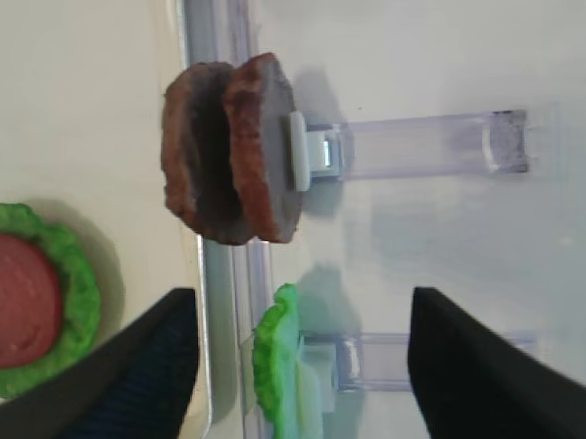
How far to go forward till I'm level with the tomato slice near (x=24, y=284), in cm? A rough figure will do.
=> In the pointing direction, the distance still to close between the jaws and the tomato slice near (x=24, y=284) is 15 cm.
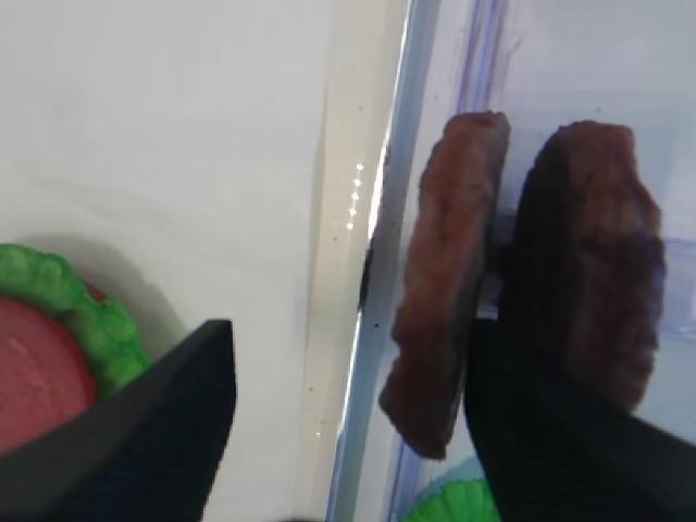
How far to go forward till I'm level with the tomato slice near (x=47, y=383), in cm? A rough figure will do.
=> In the pointing direction, the distance still to close between the jaws and the tomato slice near (x=47, y=383) is 5 cm.
